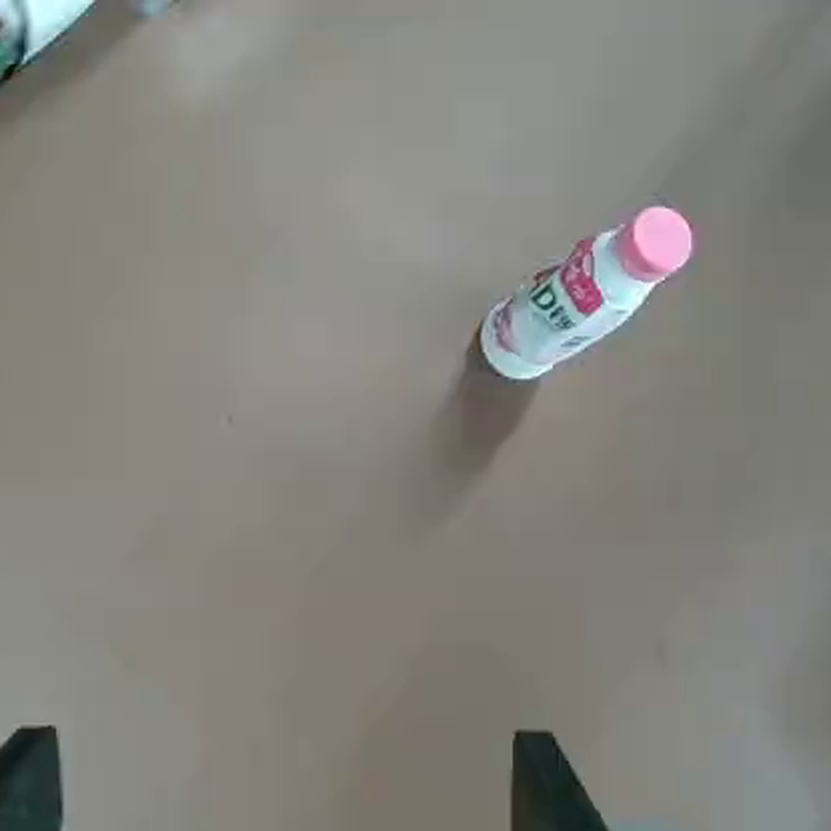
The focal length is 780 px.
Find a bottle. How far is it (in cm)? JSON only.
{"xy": [559, 315], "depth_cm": 52.4}
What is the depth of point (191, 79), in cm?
61.1
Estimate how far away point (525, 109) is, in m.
0.673
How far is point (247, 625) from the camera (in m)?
0.571
